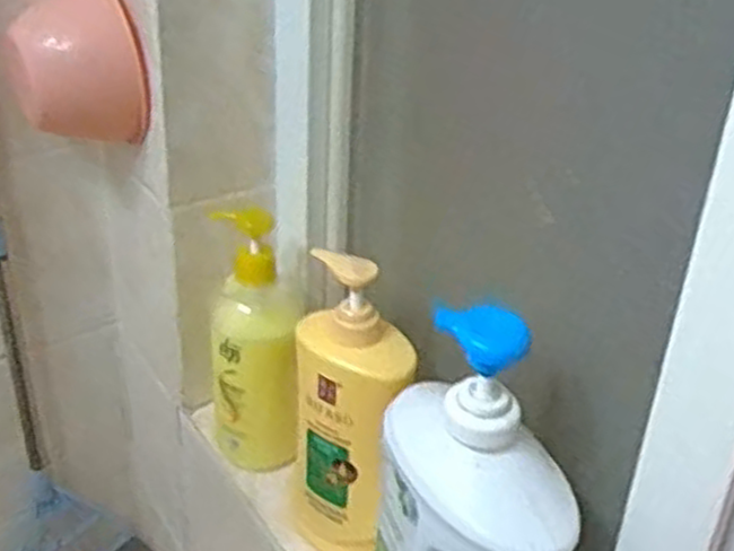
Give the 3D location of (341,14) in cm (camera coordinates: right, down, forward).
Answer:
(-2.0, -20.0, 61.8)

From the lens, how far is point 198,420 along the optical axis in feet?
2.760

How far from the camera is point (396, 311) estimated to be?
0.738 m

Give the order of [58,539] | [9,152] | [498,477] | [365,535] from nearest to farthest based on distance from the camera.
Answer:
[498,477] < [365,535] < [9,152] < [58,539]

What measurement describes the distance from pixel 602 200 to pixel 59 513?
781mm

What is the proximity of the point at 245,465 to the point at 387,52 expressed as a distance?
392 millimetres

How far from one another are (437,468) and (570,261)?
11.42 inches

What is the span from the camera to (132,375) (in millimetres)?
1084

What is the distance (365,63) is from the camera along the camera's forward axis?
2.112 feet

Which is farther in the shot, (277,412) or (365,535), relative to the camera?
(277,412)

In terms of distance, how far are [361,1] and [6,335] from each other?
61.2 cm

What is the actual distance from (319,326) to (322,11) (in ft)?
0.783

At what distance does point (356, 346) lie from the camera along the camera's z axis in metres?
0.591

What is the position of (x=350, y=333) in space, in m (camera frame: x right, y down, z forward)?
(-0.013, 0.040, 0.588)

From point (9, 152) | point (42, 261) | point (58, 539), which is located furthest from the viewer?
point (58, 539)

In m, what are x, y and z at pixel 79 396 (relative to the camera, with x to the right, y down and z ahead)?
(-0.379, 0.160, 1.064)

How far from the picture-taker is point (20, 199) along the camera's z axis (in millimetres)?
883

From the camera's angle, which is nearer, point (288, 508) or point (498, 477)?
point (498, 477)

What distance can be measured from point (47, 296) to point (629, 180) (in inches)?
26.46

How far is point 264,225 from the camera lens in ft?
2.199

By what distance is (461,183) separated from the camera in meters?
0.708

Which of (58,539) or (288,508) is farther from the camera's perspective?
(58,539)

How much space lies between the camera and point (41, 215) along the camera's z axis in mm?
912
